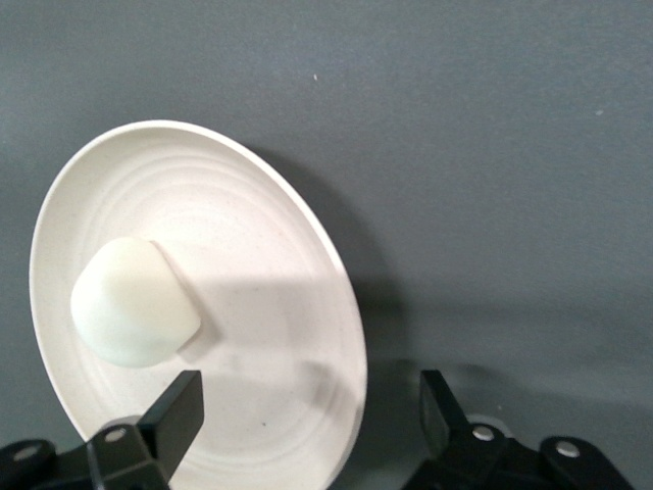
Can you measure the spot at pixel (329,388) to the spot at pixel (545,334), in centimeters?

approximately 9.6 centimeters

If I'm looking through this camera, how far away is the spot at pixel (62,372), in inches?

approximately 8.9 inches

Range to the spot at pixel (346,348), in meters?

approximately 0.172 meters

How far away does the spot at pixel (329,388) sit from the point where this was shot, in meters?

approximately 0.184 meters

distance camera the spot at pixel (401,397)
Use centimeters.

approximately 18.2 centimeters

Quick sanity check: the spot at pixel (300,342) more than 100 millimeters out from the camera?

yes

